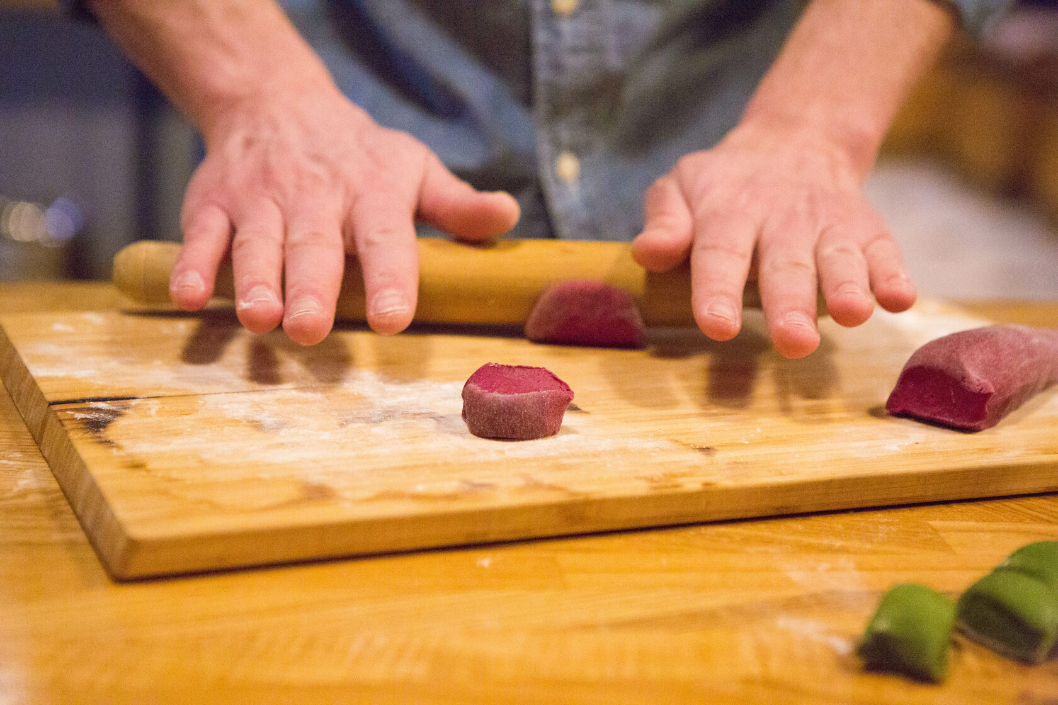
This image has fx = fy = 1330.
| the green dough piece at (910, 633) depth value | 0.502 m |
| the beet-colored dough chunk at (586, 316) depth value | 0.759 m |
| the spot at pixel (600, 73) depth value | 0.899 m |
